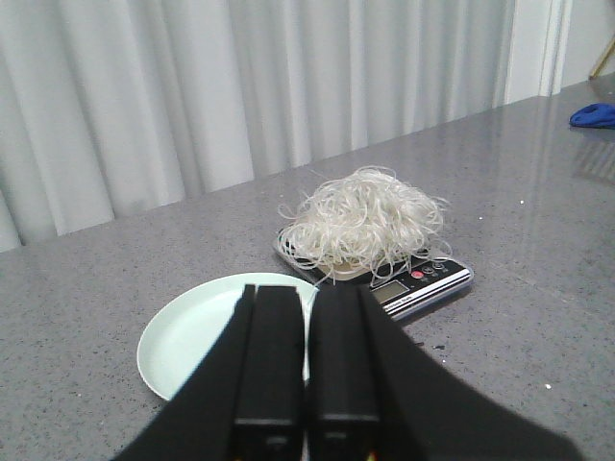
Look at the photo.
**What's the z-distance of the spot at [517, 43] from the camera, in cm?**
107.6

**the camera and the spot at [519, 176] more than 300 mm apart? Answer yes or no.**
Yes

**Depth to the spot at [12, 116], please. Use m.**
0.630

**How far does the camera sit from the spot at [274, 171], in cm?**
87.3

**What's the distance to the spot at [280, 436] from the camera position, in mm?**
74

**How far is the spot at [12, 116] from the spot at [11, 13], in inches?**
5.1

